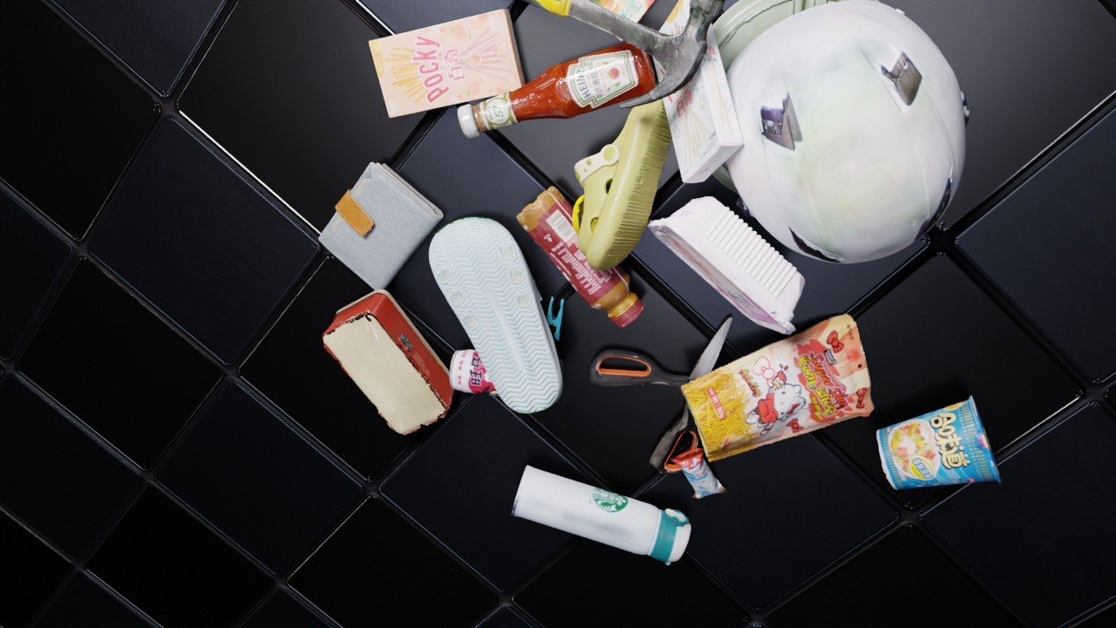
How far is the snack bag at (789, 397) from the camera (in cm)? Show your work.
Opposite edges: (690, 414), (866, 361)
Real span ≈ 21.1 cm
Apparent span = √((866 - 690)² + (414 - 361)²) = 184 px
Focal length ≈ 800 px
Depth = focal length × real span / apparent span = 800 × 21.1 / 184 = 91.7 cm
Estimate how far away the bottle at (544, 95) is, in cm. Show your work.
Opposite edges: (459, 123), (652, 64)
Real span ≈ 21.0 cm
Apparent span = √((652 - 459)² + (123 - 64)²) = 202 px
Depth = focal length × real span / apparent span = 800 × 21.0 / 202 = 83.2 cm
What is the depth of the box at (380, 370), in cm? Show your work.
Opposite edges: (344, 306), (437, 420)
Real span ≈ 18.0 cm
Apparent span = √((437 - 344)² + (420 - 306)²) = 147 px
Depth = focal length × real span / apparent span = 800 × 18.0 / 147 = 98.0 cm
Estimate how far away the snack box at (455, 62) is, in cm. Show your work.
Opposite edges: (378, 81), (516, 48)
Real span ≈ 15.5 cm
Apparent span = √((516 - 378)² + (81 - 48)²) = 142 px
Depth = focal length × real span / apparent span = 800 × 15.5 / 142 = 87.3 cm
